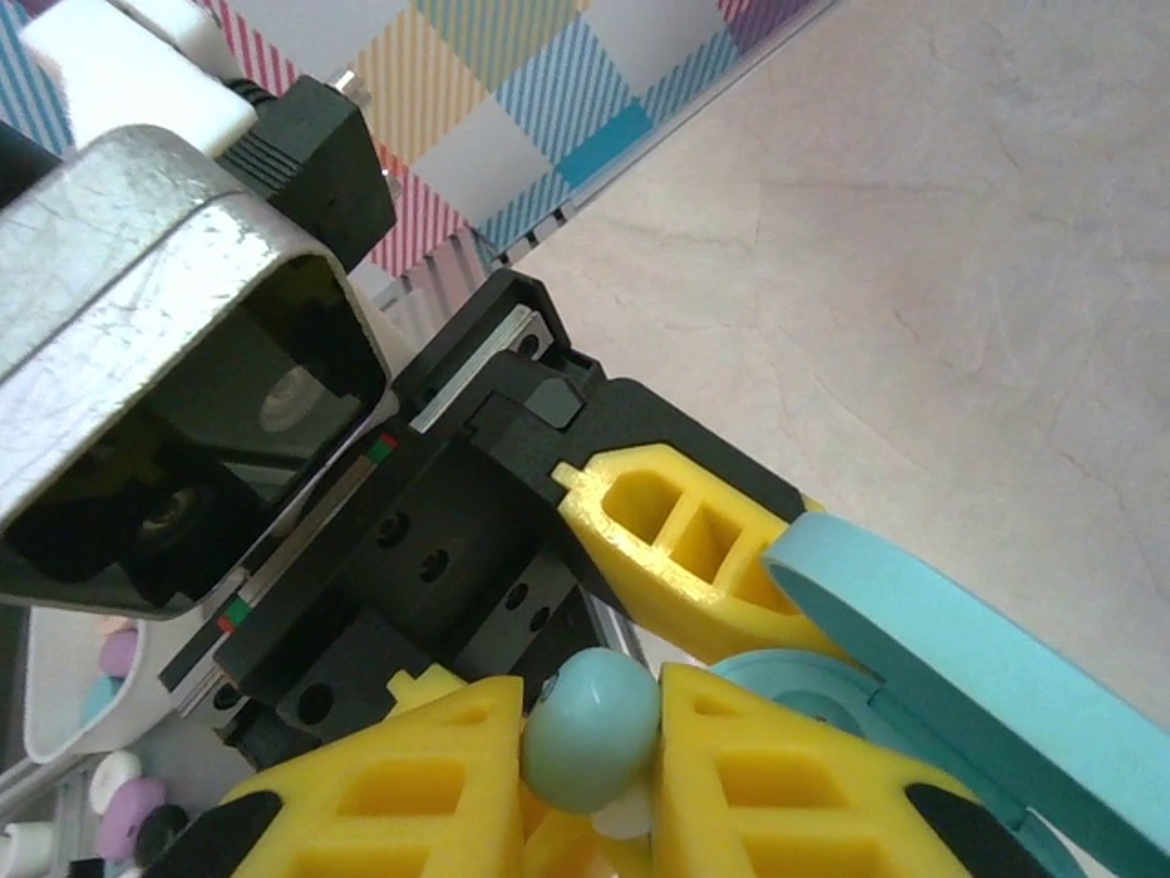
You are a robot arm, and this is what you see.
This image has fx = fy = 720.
Input: Set the gripper width for the light blue earbud at (591, 732): how wide is it?
Output: 1.4 cm
